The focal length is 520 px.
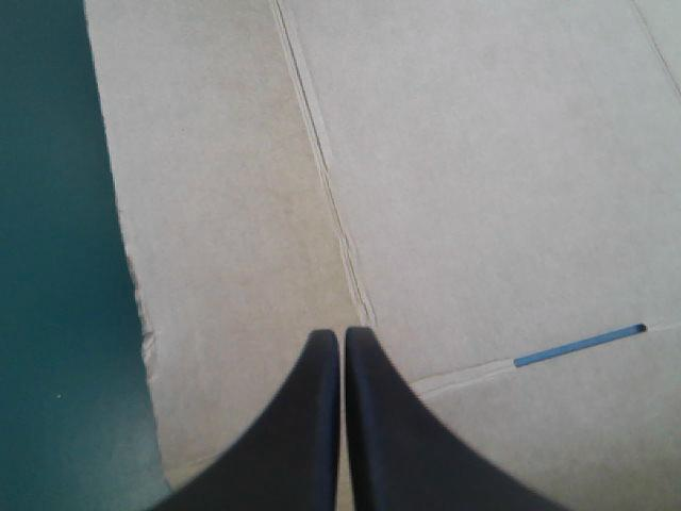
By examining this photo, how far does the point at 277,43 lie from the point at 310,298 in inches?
5.57

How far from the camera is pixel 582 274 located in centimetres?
24.9

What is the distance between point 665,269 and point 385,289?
13.0 centimetres

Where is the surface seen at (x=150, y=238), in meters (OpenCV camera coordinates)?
(-0.093, 0.005, 0.266)

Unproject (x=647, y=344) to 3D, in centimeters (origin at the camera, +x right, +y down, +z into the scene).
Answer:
(14.1, 5.2, 24.1)

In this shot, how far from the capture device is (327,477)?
0.216 feet

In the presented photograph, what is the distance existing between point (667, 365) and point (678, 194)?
0.08m

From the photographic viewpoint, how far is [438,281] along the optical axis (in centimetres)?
25.3

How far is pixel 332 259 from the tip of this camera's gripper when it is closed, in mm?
140

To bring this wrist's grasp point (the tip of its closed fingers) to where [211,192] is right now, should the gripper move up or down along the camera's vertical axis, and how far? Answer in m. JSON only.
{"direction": "up", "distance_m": 0.051}

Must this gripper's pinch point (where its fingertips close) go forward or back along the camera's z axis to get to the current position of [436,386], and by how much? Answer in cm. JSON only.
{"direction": "forward", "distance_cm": 12.2}

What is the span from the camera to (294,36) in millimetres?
290

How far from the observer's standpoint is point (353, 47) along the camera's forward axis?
0.938ft

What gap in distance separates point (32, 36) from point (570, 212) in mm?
304

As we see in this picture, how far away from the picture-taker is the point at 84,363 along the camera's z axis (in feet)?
0.84

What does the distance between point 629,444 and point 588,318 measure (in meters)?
0.06

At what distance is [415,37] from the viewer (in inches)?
11.21

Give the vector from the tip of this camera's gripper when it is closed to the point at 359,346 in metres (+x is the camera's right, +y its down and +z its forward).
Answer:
(0.003, -0.008, -0.015)

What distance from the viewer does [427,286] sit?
25.3cm

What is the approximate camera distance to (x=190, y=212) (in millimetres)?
268

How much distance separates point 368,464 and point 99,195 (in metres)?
0.25

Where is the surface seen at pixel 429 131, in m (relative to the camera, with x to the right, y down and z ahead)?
(0.048, -0.050, 0.271)
